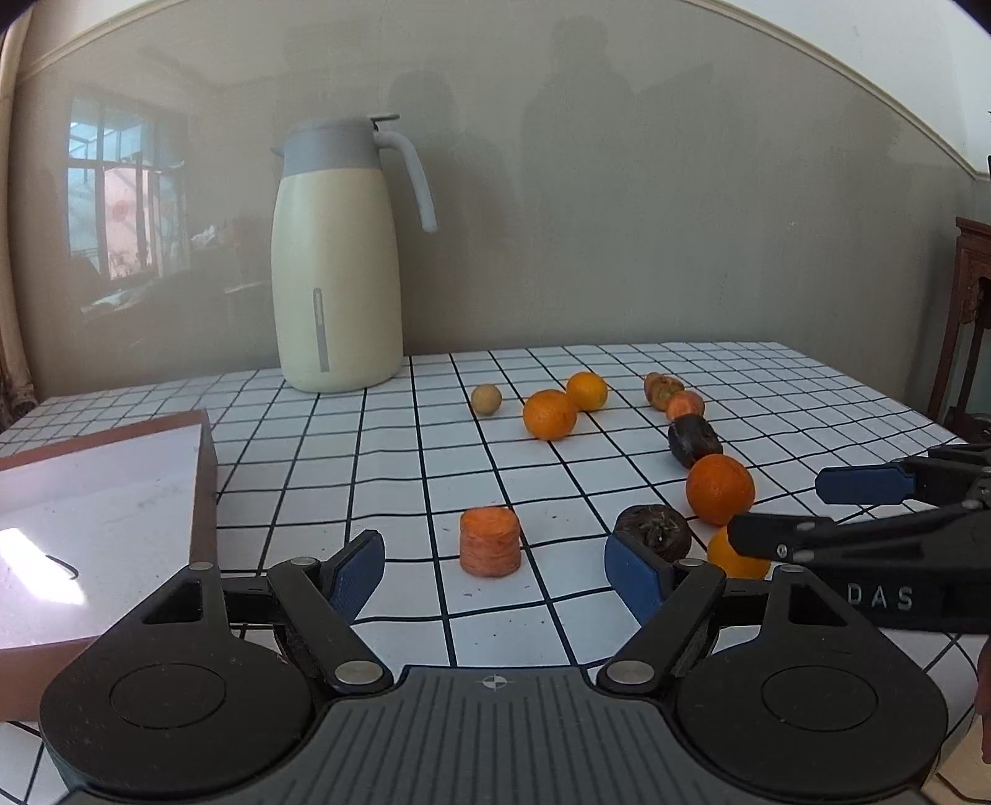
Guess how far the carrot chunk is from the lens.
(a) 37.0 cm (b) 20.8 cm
b

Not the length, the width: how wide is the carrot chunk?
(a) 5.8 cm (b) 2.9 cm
b

